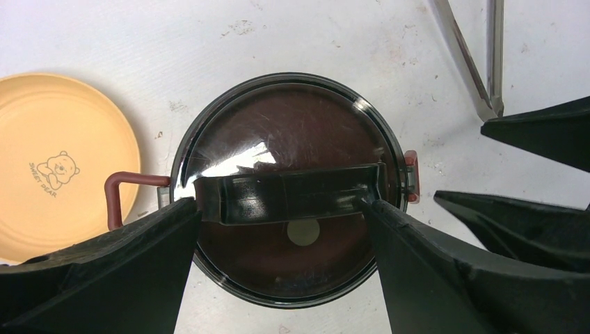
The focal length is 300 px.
Right now, the yellow plate at pixel <68, 142> is 12.2 in from the gripper tips.
The off-center distance of the lid at pixel <289, 123> from the gripper centerline is 0.1 in right.
In the pointing direction, the distance still to close between the jaws and the lid at pixel <289, 123> is 2.0 in.
